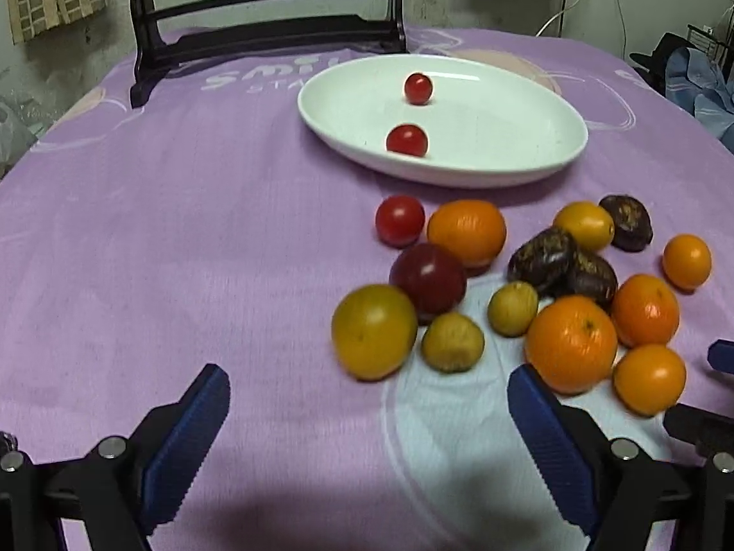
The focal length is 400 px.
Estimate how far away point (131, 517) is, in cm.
4.9
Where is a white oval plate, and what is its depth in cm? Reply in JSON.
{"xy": [528, 135], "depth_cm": 33.3}
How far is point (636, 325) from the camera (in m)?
0.168
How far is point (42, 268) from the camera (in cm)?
21.1
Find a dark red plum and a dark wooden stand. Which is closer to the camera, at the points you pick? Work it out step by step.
Dark red plum: pixel (426, 281), depth ~ 18.1 cm
Dark wooden stand: pixel (265, 26), depth ~ 44.6 cm
Depths: 18.1 < 44.6
Closer: dark red plum
